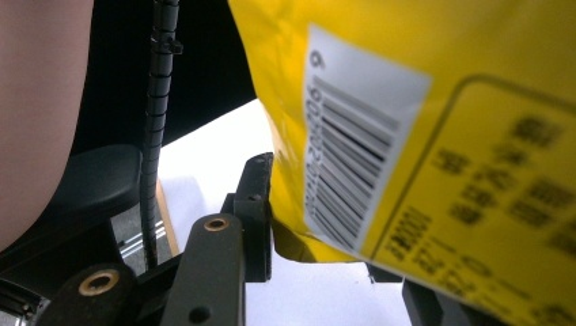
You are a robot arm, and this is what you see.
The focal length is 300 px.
From the camera's viewpoint, the farther of the point at (x=68, y=238) and the point at (x=223, y=196) is the point at (x=223, y=196).
The point at (x=131, y=232) lies at roughly one hundred twenty centimetres from the camera.
Measured from the camera, the point at (x=307, y=276) is twenty-one centimetres away.
